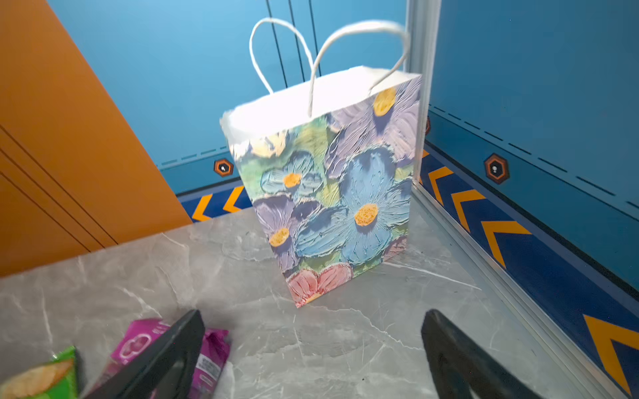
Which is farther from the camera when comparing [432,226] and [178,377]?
[432,226]

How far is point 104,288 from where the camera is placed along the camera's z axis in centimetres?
46.6

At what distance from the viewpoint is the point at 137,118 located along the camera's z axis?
17.43 inches

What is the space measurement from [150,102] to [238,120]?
28.3cm

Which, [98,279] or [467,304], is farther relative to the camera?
[98,279]

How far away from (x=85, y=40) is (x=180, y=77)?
13.9 centimetres

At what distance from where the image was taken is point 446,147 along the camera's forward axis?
1.520 feet

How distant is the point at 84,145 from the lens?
0.452 m

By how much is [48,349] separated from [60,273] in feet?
0.679

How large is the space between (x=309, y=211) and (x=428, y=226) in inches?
10.96

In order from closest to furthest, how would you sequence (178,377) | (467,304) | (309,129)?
(178,377), (309,129), (467,304)

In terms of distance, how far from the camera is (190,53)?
0.402 meters

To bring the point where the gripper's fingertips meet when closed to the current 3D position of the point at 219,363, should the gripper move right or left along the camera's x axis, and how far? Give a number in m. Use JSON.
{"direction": "left", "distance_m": 0.125}

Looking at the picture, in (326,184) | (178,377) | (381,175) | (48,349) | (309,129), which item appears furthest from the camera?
(48,349)

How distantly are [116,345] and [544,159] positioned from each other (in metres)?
0.684

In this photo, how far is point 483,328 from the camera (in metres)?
0.290

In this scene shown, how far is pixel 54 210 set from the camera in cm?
51.3

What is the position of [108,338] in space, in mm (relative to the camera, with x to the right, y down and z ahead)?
(-346, 233, 382)

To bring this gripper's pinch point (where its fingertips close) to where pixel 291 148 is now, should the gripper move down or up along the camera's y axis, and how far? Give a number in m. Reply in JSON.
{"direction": "up", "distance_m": 0.089}

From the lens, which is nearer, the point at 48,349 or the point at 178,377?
the point at 178,377

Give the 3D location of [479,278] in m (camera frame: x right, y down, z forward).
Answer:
(0.257, 0.123, 0.344)

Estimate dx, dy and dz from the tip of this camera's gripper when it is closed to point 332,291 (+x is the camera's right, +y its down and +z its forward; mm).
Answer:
(35, 100, 273)

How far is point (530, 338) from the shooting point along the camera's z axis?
280 mm

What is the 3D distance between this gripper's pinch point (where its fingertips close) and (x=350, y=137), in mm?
177

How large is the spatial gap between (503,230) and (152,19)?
2.181ft

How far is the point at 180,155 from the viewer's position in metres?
0.498

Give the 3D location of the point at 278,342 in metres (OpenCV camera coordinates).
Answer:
(-0.048, 0.204, 0.325)
